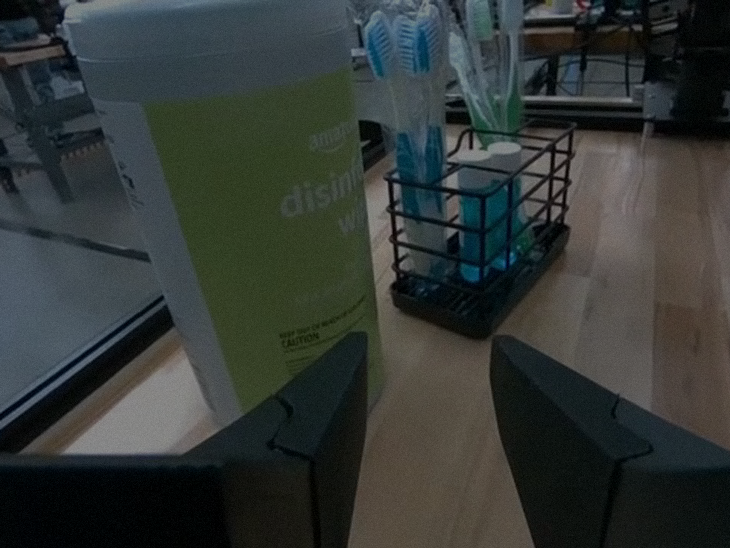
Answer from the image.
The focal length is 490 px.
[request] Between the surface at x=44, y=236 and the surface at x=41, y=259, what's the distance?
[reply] 0.25 m
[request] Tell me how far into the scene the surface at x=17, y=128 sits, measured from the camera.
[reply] 2.94 m
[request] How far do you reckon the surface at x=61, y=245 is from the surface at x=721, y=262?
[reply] 2.52 m
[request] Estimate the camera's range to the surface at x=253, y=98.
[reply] 0.17 m
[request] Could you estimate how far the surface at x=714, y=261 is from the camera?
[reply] 0.33 m
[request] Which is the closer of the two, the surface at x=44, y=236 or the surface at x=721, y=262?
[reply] the surface at x=721, y=262
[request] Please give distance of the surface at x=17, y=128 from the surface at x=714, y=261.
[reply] 3.56 m
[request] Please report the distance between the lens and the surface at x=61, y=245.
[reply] 2.26 m
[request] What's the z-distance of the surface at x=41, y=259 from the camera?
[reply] 2.16 m
